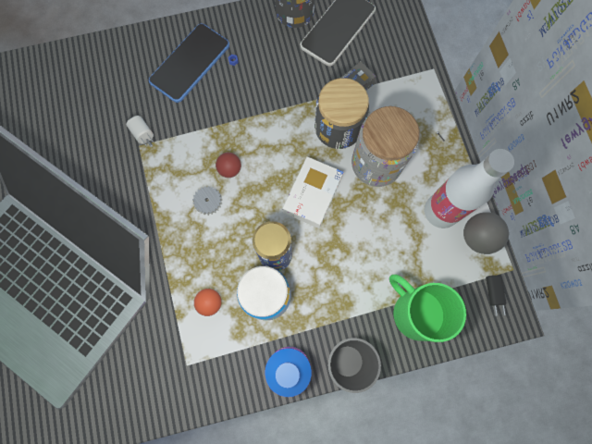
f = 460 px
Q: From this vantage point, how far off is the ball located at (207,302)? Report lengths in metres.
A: 0.694 meters.
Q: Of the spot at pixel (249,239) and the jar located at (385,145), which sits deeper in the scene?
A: The spot at pixel (249,239).
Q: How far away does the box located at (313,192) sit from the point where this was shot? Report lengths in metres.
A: 0.747 meters.
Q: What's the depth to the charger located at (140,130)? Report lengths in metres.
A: 0.767 meters.
